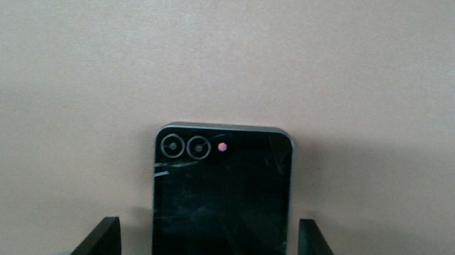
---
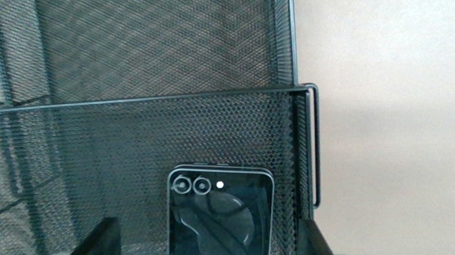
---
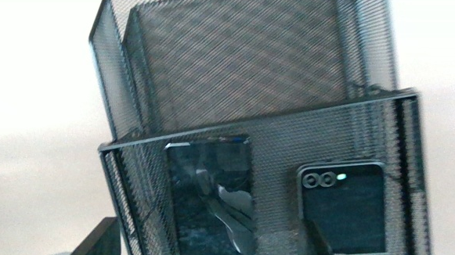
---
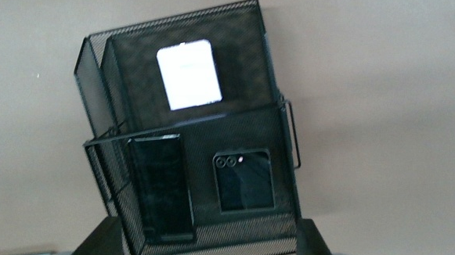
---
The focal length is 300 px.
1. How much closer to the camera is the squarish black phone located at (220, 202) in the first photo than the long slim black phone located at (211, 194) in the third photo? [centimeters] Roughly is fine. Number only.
11
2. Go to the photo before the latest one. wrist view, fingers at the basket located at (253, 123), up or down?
up
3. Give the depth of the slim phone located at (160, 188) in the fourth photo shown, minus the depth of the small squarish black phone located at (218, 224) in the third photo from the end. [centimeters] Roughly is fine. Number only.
24
